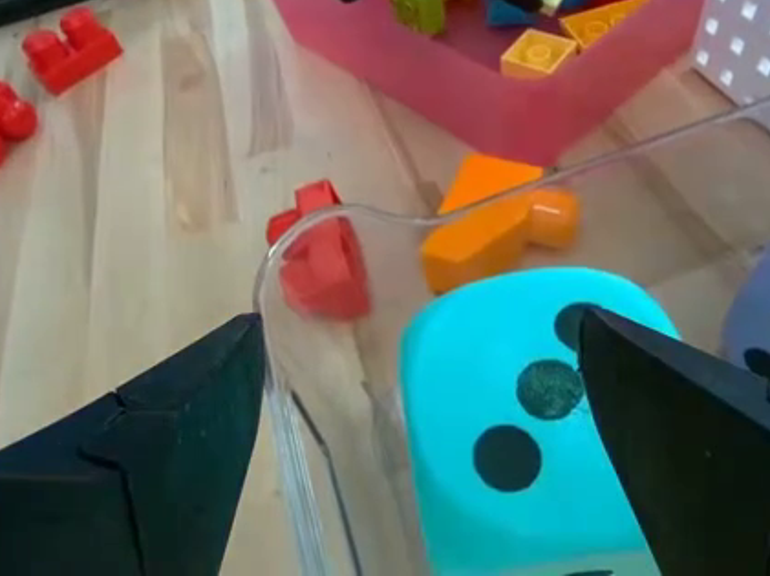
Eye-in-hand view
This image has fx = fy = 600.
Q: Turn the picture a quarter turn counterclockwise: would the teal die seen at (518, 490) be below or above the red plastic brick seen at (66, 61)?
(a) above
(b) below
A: (a) above
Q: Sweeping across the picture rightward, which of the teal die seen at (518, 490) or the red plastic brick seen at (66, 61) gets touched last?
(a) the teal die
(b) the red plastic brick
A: (a) the teal die
